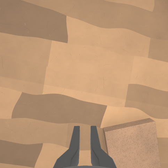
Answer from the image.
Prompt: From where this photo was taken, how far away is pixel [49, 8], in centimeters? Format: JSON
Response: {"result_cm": 23.3}

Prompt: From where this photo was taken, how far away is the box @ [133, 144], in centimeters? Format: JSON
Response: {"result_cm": 23.9}

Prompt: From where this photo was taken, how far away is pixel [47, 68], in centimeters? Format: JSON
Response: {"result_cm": 24.1}

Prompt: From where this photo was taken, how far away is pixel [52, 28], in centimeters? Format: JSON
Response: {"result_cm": 23.6}

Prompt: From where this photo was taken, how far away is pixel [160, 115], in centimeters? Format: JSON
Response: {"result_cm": 26.0}

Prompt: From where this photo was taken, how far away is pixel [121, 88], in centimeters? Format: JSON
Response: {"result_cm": 25.1}

